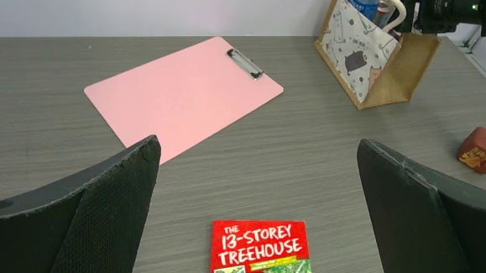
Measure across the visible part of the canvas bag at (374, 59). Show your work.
Actual size: about 23.7 cm
Opposite edges: (321, 32), (418, 83)
Apparent size = sqrt((418 - 321)^2 + (83 - 32)^2) = 110 px
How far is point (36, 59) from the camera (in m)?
0.61
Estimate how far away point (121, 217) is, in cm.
10.7
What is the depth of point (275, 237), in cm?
44.5
